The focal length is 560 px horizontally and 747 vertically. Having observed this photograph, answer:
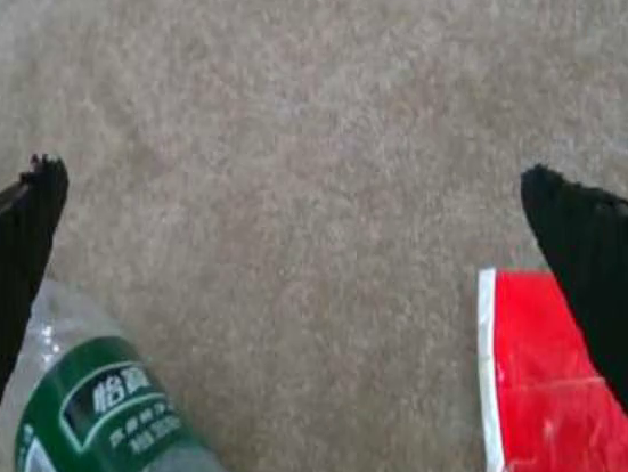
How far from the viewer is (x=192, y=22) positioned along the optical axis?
36.1 cm

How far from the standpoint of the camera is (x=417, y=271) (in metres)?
0.263

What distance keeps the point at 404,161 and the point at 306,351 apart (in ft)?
0.296

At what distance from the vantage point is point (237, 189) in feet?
0.976

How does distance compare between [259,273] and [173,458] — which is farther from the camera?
[259,273]

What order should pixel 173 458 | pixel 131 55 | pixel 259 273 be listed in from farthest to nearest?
pixel 131 55, pixel 259 273, pixel 173 458

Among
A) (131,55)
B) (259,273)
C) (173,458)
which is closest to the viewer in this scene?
(173,458)

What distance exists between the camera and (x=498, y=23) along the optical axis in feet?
1.041

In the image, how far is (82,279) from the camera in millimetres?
289

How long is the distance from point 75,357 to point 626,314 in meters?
0.175

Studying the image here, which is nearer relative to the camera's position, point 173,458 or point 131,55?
point 173,458

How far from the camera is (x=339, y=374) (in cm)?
24.9

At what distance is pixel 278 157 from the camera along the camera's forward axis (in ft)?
0.993

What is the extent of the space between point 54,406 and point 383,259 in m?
0.151

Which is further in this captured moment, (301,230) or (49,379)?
(301,230)

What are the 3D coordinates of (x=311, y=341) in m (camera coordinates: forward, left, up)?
(0.256, 0.002, -0.035)

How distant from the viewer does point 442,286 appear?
0.848 feet

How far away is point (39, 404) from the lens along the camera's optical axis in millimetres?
194

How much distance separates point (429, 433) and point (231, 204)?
130mm

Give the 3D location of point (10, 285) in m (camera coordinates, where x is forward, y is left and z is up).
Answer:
(0.094, 0.054, -0.007)

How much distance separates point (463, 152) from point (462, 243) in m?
0.040

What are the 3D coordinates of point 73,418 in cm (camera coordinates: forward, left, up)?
(18.7, 8.3, -4.8)

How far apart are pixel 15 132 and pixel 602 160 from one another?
13.33 inches
